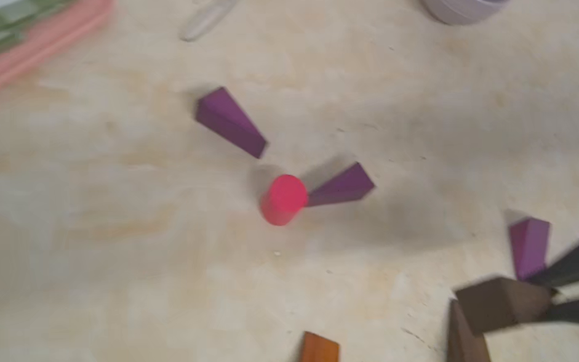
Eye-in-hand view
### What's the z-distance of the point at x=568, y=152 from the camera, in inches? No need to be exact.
19 in

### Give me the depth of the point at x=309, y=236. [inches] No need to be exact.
13 in

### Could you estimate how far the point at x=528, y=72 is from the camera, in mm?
518 mm

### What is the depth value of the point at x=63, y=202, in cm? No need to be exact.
29 cm

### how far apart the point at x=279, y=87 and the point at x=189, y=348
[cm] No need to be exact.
22 cm

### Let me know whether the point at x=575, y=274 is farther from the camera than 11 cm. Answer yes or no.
yes

